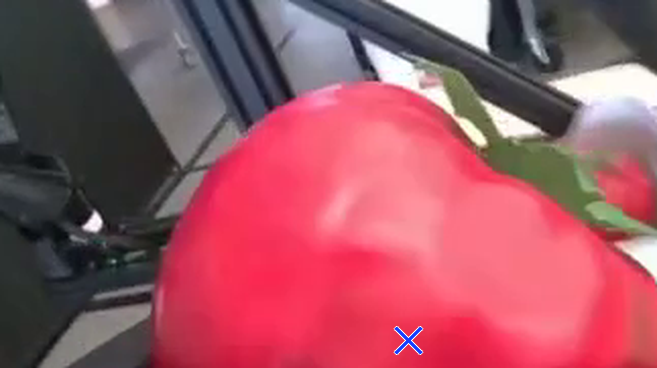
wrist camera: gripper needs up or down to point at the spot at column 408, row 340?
Up.
